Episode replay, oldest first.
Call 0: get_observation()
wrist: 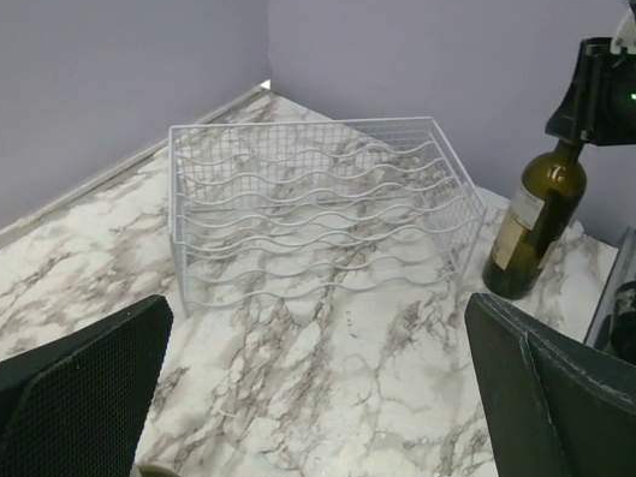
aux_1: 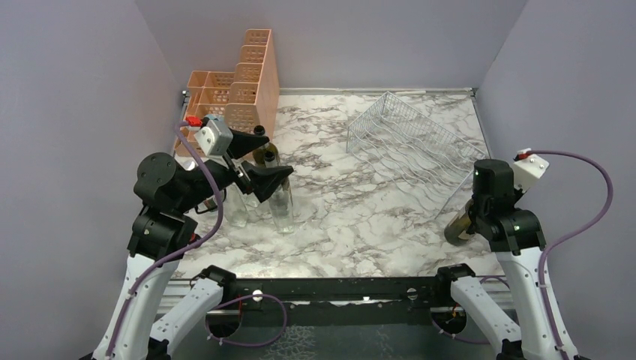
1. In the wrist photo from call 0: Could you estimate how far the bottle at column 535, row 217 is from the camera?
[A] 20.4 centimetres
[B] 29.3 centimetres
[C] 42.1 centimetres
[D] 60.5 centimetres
D
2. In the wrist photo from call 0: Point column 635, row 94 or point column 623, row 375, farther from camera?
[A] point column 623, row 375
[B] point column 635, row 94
B
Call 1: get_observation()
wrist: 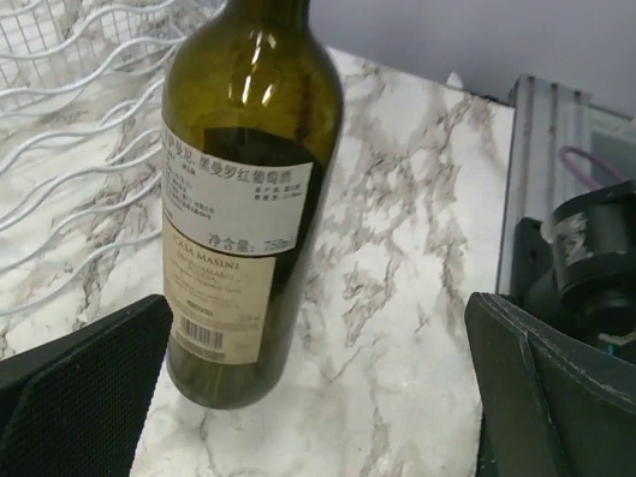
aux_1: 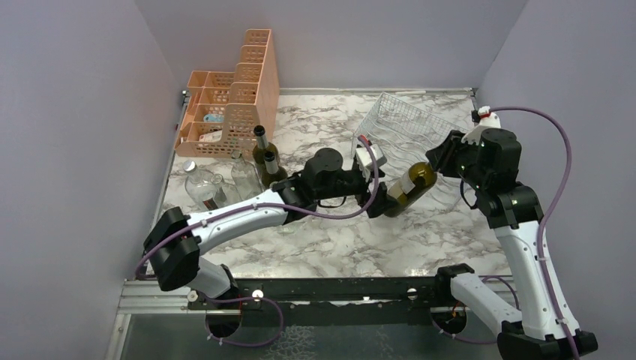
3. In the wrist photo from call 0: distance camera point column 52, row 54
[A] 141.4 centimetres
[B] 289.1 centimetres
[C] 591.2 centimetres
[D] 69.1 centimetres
D
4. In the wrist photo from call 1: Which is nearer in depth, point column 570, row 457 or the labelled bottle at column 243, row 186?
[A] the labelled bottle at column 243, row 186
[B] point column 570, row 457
B
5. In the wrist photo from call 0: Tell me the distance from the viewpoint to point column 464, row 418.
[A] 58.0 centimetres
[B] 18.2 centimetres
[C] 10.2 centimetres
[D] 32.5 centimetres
A
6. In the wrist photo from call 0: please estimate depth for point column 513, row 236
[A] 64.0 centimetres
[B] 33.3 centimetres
A
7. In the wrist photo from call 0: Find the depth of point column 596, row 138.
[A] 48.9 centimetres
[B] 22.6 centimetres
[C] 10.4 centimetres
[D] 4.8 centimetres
A
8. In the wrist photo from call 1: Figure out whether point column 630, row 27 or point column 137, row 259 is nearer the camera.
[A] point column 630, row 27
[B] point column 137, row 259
B
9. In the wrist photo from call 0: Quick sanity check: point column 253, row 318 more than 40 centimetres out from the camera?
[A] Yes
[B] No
A
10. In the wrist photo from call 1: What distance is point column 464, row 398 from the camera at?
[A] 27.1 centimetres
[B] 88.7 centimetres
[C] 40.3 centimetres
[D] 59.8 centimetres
C
